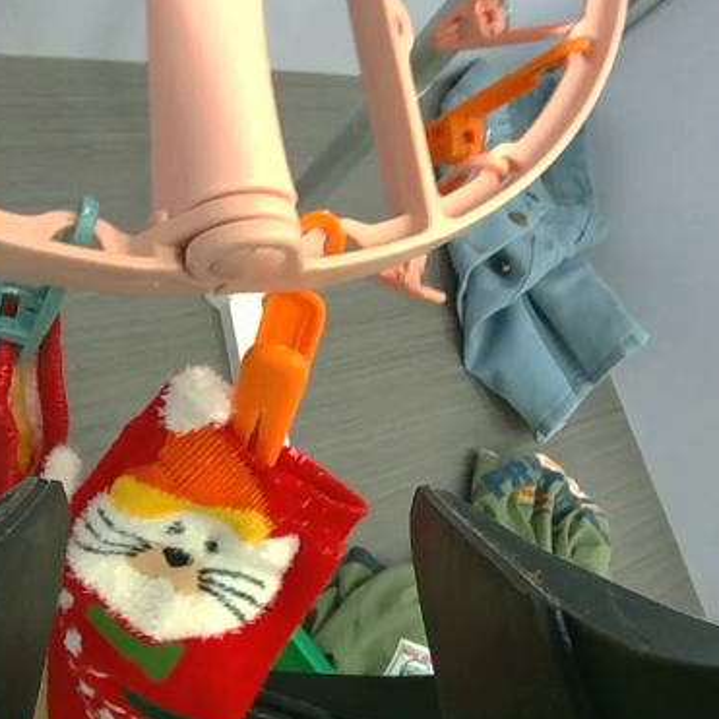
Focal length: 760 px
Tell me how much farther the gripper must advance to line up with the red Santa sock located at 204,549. 0.7 in
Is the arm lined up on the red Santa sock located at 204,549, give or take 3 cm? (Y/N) N
